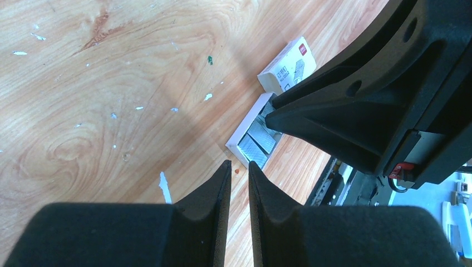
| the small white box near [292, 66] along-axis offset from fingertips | 8.6 centimeters. |
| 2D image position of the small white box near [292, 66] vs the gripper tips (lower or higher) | Higher. |
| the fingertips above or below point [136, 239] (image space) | Above. |
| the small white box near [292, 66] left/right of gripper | Right. |
